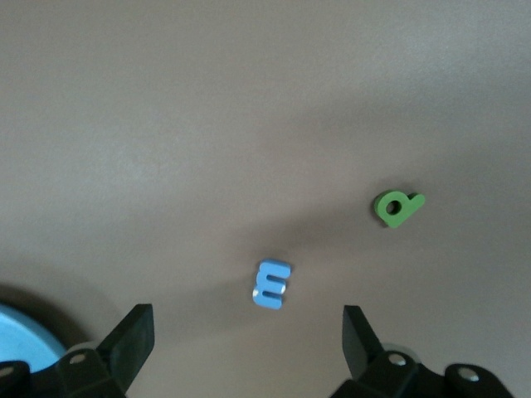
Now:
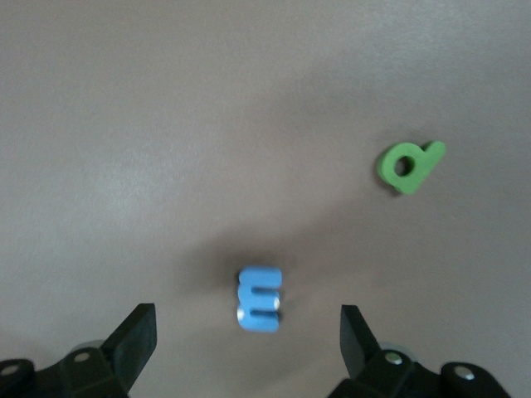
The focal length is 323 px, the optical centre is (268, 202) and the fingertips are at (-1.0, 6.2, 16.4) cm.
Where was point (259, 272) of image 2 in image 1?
[274, 265]
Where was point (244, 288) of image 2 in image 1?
[261, 275]
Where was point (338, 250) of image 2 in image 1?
[335, 259]
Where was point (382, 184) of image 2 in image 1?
[376, 217]
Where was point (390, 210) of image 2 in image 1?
[378, 236]
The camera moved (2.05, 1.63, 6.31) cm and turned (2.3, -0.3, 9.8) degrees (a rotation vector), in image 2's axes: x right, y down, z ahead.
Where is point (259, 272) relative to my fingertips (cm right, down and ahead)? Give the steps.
In image 1: (274, 265)
Lens distortion: small
Without the rotation = (274, 265) rotated by (-2.3, 0.3, -9.8) degrees = (288, 276)
Parallax in x = 288 - 259 = 29 px
Pixels from centre = 288 - 268 = 20 px
Depth = (focal length * move right - pixels from centre * move ahead) / parallax = (323 * 2.05 - 20 * 6.31) / 29 = (662.15 - 126.2) / 29 = 535.95 / 29 = 18.5 cm
Right of the camera = (x - centre x) * depth / focal length = (259 - 268) * 18.5 / 323 = -0.5 cm
Down from the camera = (y - centre y) * depth / focal length = (272 - 202) * 18.5 / 323 = 4.0 cm
From the fingertips = (right, down, depth) - fingertips = (-0.5, 4.0, 18.5) - (-1.0, 6.2, 16.4) = (0.5, -2.2, 2.1) cm
If I closed now, would that point be between the fingertips? no
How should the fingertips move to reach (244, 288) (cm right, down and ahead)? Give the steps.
In image 1: (261, 275)
Lens distortion: small
Without the rotation = (261, 275) rotated by (-2.3, 0.3, -9.8) degrees = (276, 289)
Parallax in x = 276 - 244 = 32 px
Pixels from centre = 276 - 268 = 8 px
Depth = (focal length * move right - pixels from centre * move ahead) / parallax = (323 * 2.05 - 8 * 6.31) / 32 = (662.15 - 50.48) / 32 = 611.67 / 32 = 19.1 cm
Right of the camera = (x - centre x) * depth / focal length = (244 - 268) * 19.1 / 323 = -1.4 cm
Down from the camera = (y - centre y) * depth / focal length = (288 - 202) * 19.1 / 323 = 5.1 cm
From the fingertips = (right, down, depth) - fingertips = (-1.4, 5.1, 19.1) - (-1.0, 6.2, 16.4) = (-0.4, -1.1, 2.7) cm
If I closed now, would that point be between the fingertips? no
